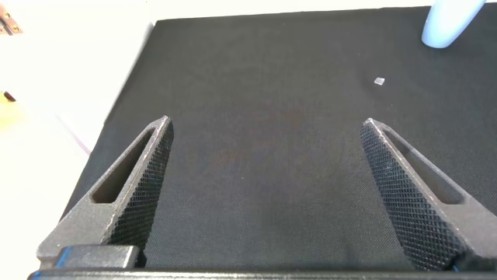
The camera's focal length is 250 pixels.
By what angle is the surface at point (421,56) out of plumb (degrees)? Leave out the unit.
90
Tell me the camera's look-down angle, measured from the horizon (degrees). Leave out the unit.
50
